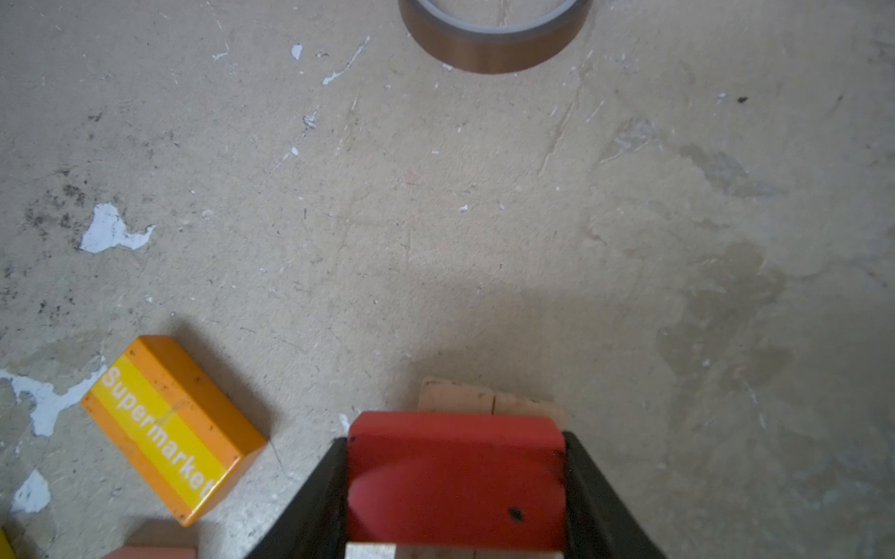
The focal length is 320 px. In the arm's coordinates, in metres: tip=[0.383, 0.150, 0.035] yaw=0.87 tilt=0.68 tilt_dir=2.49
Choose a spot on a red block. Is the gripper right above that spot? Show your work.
Red block: at (452, 480)
Spot straight below the gripper: (443, 457)
Gap right in the picture ≈ 0.003 m
Gap up in the picture ≈ -0.003 m
Picture right, in the arm's axes = (cos(yaw), sin(yaw)) = (cos(0.87), sin(0.87)) = (0.645, 0.764)
Picture up, in the arm's axes = (-sin(yaw), cos(yaw)) = (-0.764, 0.645)
Move = gap right × picture right + gap up × picture up = 0.003 × (0.645, 0.764) + (-0.003) × (-0.764, 0.645) = (0.004, 0.000) m
Target = tip + move = (0.383, 0.150) + (0.004, 0.000) = (0.387, 0.150) m
Length of the move = √(0.004² + 0.000²) = 0.004 m
Lined up (within 0.02 m)? 0.004 < 0.02, so yes
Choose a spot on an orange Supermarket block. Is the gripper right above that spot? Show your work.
Orange Supermarket block: at (163, 412)
Spot straight below the gripper: (443, 457)
Gap right in the picture ≈ -0.098 m
Gap up in the picture ≈ 0.010 m
Picture right, in the arm's axes = (cos(yaw), sin(yaw)) = (cos(0.87), sin(0.87)) = (0.645, 0.764)
Picture up, in the arm's axes = (-sin(yaw), cos(yaw)) = (-0.764, 0.645)
Move = gap right × picture right + gap up × picture up = -0.098 × (0.645, 0.764) + 0.010 × (-0.764, 0.645) = (-0.071, -0.068) m
Target = tip + move = (0.383, 0.150) + (-0.071, -0.068) = (0.312, 0.082) m
Length of the move = √((-0.071)² + (-0.068)²) = 0.098 m
Lined up (within 0.02 m)? 0.098 ≥ 0.02, so no
